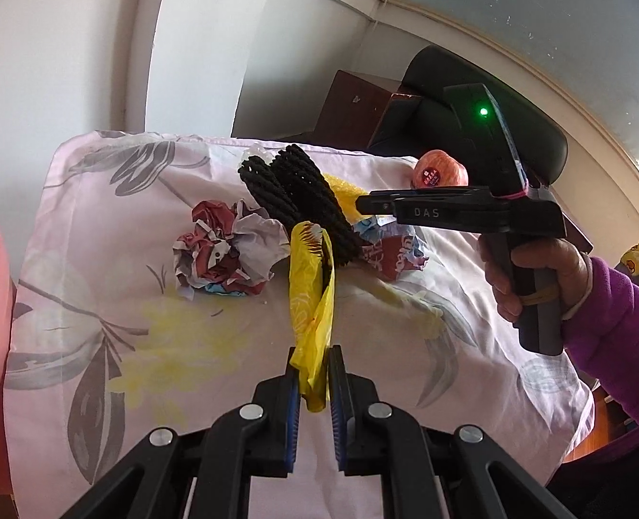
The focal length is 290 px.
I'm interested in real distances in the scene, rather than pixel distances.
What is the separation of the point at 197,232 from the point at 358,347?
13.2 cm

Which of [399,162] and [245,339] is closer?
[245,339]

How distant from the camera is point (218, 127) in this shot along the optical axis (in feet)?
2.198

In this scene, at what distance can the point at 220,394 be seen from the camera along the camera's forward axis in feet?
0.457

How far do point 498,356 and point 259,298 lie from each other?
220mm

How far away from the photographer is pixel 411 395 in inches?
6.96

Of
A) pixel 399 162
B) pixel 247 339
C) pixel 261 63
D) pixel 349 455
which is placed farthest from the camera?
pixel 261 63

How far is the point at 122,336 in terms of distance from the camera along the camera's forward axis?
137 millimetres

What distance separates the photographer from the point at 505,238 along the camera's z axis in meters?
0.178

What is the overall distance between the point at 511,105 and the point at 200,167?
1271mm

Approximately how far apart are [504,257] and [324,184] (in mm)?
144

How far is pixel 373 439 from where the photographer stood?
2.68 inches

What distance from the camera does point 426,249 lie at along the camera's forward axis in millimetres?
310

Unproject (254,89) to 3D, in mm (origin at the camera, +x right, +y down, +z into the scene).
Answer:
(-246, -665, 986)

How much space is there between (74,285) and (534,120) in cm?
144.3

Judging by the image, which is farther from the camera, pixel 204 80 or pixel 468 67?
pixel 468 67

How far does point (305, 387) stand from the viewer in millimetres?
100

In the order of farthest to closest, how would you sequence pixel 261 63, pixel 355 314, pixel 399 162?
pixel 261 63 > pixel 399 162 > pixel 355 314

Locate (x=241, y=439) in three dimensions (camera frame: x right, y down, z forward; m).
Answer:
(-0.020, 0.046, 0.063)

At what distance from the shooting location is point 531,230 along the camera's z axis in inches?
5.78

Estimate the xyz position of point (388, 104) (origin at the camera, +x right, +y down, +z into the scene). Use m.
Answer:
(0.188, -0.431, 0.717)

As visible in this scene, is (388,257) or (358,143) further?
(358,143)

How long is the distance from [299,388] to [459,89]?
0.194 metres
